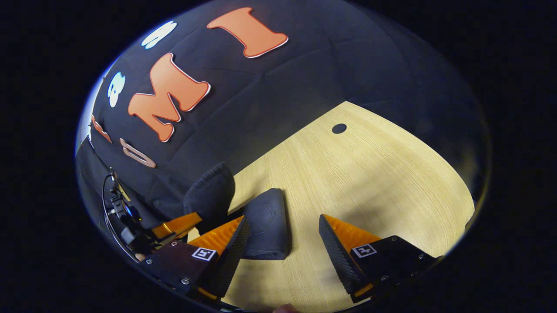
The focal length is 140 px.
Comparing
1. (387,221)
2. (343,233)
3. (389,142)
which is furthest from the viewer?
(389,142)

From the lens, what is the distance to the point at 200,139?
519 mm

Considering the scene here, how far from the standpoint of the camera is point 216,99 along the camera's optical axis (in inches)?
16.30

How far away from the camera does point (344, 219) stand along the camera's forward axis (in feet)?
0.795

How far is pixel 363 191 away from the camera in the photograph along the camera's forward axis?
256mm

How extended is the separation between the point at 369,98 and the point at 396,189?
497 millimetres

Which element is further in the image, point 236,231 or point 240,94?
point 240,94

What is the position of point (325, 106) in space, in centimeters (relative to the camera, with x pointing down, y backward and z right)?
(-25.0, -51.1, 18.9)

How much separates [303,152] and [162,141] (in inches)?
24.93

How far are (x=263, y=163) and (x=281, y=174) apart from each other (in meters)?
0.141

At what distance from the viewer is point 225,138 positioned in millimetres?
541

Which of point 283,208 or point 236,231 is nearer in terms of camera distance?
point 236,231

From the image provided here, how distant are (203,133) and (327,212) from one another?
1.772ft

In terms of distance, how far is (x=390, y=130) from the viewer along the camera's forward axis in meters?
0.291

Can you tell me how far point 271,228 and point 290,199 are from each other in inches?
4.52

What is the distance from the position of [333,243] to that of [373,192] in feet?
0.705

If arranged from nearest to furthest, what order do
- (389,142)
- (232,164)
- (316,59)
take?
(389,142), (316,59), (232,164)

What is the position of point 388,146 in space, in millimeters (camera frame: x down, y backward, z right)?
(-38, -271, 277)

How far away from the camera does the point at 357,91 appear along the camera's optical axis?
0.460m

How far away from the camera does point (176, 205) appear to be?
0.800 meters

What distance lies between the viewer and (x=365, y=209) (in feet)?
0.742

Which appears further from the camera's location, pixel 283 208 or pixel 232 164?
pixel 232 164

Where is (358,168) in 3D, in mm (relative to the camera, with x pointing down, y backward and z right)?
(23, -300, 194)
